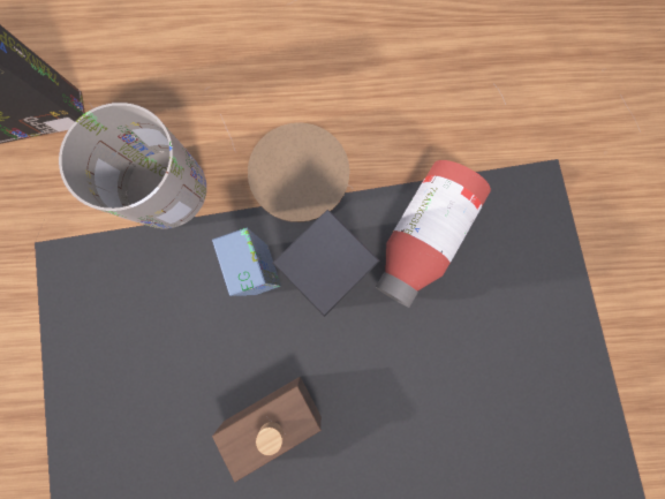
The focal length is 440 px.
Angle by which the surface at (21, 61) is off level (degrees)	90 degrees
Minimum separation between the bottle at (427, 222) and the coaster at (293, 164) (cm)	5.3 cm
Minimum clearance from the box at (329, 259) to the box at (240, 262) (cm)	0.8 cm
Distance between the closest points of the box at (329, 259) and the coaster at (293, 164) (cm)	1.4 cm
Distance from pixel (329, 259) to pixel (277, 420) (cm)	13.5 cm
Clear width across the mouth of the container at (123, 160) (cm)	6.9 cm
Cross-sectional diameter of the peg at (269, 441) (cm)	1.7 cm
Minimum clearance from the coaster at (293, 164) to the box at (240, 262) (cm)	2.5 cm
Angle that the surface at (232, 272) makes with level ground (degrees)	0 degrees
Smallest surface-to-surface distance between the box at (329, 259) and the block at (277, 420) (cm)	5.6 cm
